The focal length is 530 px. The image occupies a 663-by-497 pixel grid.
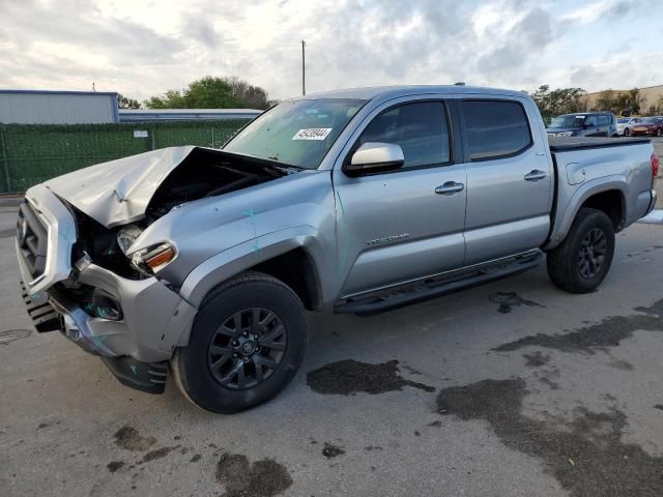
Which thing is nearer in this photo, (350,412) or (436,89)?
(350,412)

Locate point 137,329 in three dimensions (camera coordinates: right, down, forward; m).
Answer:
(-0.98, 0.41, 2.70)

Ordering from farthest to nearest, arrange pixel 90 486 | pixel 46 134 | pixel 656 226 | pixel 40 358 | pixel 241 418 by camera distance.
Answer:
pixel 46 134 > pixel 656 226 > pixel 40 358 > pixel 241 418 > pixel 90 486

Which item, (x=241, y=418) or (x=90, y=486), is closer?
(x=90, y=486)

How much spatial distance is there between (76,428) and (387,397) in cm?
182

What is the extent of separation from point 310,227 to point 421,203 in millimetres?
966

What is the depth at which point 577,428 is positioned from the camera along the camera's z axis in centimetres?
296

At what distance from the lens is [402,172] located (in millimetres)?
3705

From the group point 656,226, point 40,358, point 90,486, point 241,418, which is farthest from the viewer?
point 656,226

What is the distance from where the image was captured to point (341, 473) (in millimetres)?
2613

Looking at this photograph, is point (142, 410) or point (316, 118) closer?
point (142, 410)

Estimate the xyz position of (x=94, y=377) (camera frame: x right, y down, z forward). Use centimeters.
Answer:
(-159, 87, 359)

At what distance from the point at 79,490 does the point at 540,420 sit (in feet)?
8.01

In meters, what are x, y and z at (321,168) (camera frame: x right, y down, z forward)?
(-0.06, -0.51, 3.39)

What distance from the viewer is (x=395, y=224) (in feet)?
11.9

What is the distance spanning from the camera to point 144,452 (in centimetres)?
280

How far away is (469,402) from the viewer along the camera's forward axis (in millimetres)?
3252

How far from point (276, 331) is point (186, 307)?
630 millimetres

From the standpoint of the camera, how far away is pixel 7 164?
589 inches

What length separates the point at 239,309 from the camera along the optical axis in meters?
2.98

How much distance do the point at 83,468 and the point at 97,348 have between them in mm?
592

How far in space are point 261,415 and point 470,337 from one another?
1907mm

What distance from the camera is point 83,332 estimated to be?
2.82 m
